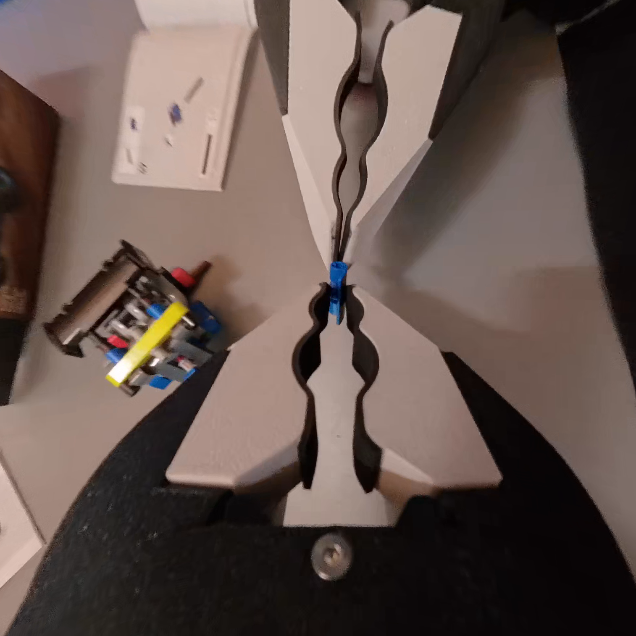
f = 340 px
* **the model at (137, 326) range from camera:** 0.188 meters
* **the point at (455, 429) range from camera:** 0.072 meters
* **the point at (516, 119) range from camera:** 0.209 meters
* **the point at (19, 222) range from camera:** 0.285 meters
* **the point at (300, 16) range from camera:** 0.125 meters
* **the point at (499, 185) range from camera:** 0.205 meters
